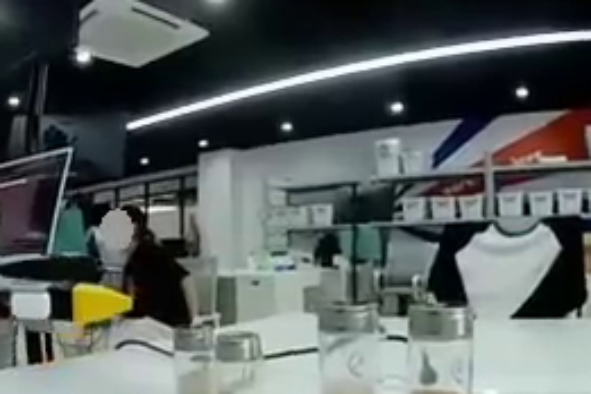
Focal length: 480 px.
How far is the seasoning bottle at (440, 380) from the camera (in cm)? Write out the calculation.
Real size ~ 5.2 cm
Opposite edges: (408, 380), (472, 380)
Apparent size = 472 - 408 = 64 px
Distance from the camera = focal length * real size / apparent size = 480 * 5.2 / 64 = 39.0 cm
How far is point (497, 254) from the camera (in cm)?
125.4
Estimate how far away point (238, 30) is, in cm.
364.0
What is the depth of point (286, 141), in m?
5.80
